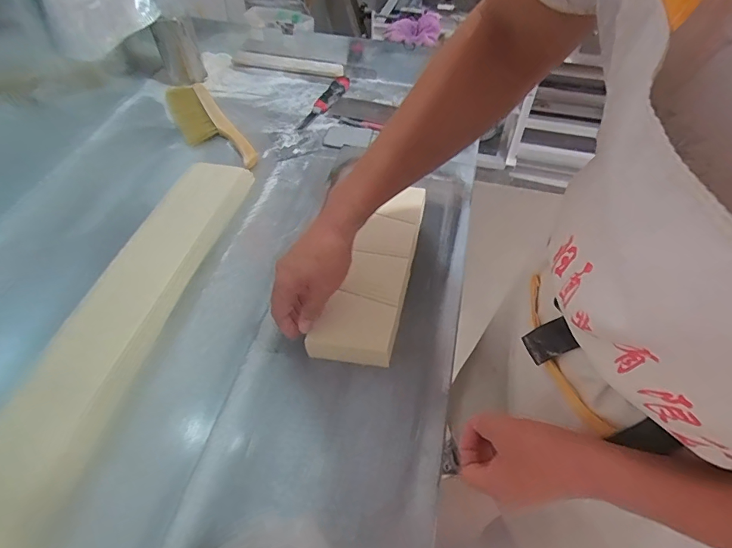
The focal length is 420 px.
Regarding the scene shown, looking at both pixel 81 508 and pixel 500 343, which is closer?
pixel 81 508

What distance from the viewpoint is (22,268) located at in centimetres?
68.0

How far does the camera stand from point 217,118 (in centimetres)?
89.7

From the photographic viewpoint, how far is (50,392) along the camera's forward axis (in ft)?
1.670

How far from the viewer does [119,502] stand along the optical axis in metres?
0.478

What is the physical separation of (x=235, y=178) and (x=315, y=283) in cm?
40.7

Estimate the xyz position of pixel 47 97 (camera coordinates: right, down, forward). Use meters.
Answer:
(-0.659, -0.366, 0.879)

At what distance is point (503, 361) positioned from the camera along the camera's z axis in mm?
603

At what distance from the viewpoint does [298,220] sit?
0.768m

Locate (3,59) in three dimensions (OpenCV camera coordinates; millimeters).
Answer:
(-768, -454, 900)

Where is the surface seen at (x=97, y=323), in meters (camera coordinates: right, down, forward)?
(-0.364, 0.067, 0.575)

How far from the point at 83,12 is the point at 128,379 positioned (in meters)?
0.688

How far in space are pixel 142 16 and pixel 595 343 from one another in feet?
3.540

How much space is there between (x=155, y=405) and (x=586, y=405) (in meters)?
0.490

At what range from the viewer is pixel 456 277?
2.153 feet

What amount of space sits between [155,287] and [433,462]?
463 mm

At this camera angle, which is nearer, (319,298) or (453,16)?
(319,298)

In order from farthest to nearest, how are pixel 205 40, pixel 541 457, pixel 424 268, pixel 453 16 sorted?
pixel 453 16 > pixel 205 40 > pixel 424 268 > pixel 541 457

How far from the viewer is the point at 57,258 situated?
2.339ft

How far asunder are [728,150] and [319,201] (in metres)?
0.666

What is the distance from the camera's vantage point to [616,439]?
1.209 ft

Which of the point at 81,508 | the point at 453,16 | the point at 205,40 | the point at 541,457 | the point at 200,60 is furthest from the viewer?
the point at 453,16

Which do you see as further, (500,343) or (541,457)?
(500,343)
